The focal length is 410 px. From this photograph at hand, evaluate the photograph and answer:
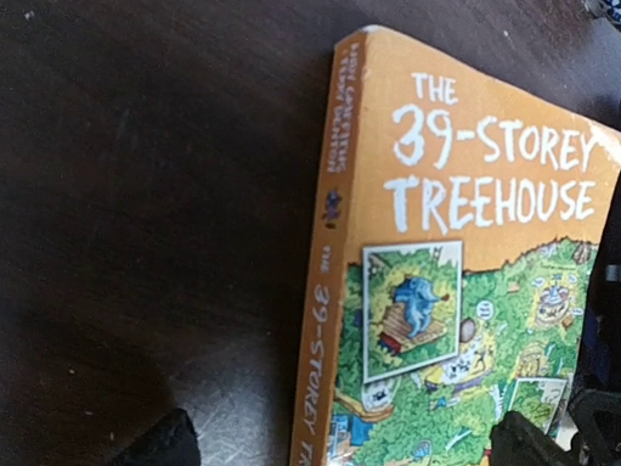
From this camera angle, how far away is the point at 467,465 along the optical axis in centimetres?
13.2

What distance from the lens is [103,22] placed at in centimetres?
9.1

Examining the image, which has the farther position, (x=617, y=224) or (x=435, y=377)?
(x=617, y=224)

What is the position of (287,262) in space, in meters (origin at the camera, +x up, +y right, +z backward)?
(-0.009, -0.007, -0.121)

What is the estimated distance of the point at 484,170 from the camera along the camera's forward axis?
126mm

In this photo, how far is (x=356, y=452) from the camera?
0.108m

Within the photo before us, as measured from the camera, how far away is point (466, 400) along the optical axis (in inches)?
5.05

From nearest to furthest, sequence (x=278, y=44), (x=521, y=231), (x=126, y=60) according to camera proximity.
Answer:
(x=126, y=60) → (x=278, y=44) → (x=521, y=231)

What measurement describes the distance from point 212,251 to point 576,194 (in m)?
0.143

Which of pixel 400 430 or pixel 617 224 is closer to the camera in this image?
pixel 400 430

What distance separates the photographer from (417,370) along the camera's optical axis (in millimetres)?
117

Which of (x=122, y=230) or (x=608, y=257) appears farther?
(x=608, y=257)

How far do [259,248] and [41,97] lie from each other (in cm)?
7.3

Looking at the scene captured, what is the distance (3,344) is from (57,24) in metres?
0.083

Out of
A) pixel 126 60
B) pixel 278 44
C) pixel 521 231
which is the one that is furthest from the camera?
pixel 521 231

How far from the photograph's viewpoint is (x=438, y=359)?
12.0cm

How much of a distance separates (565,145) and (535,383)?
0.330 feet

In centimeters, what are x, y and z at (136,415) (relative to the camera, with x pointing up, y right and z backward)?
(-5.0, -4.9, -9.9)

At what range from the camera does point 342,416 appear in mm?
105

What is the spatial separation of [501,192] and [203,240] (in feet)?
0.322

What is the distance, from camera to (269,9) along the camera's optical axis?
0.114 m

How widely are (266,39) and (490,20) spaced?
0.397 ft

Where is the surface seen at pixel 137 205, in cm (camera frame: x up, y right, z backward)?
(0.7, -4.5, -9.9)
